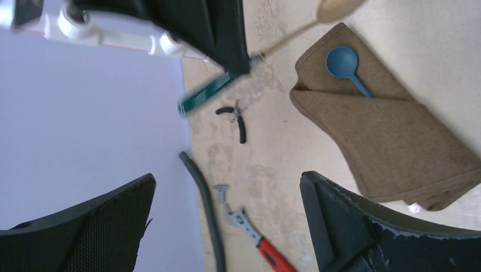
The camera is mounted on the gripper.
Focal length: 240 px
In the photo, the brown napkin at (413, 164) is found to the right of the gripper.
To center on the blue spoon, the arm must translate right.
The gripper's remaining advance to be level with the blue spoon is 22.9 cm.
